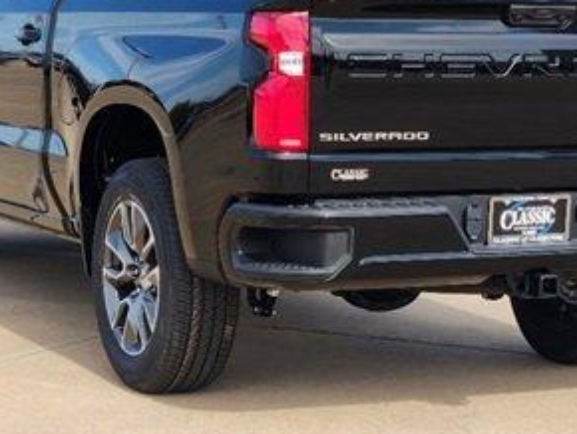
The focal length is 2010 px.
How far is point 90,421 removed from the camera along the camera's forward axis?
6.72 metres

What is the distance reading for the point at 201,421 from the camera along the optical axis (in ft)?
22.2

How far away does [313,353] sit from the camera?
25.9ft

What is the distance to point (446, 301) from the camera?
29.8ft

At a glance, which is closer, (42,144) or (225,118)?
(225,118)

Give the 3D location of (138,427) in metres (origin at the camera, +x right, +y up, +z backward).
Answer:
(-0.49, -0.69, -6.64)

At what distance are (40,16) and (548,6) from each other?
2.23 meters

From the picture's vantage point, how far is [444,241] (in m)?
6.49

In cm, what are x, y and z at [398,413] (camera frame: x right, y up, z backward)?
(38, -67, -690)

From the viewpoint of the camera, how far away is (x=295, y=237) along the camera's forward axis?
6358mm

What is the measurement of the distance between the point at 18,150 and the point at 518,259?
2.46m

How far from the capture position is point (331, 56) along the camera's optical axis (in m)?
6.27

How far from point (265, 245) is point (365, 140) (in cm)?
46

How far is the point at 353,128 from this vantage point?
6.34m

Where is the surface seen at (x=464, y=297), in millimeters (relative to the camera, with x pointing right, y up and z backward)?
(794, -363, -9113)

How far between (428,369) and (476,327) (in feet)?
3.13

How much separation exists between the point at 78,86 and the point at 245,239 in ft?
4.44

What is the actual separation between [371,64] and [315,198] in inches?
18.0

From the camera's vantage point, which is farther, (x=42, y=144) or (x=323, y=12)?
(x=42, y=144)

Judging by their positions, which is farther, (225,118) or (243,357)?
(243,357)

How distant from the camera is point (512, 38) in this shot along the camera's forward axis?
21.6 ft
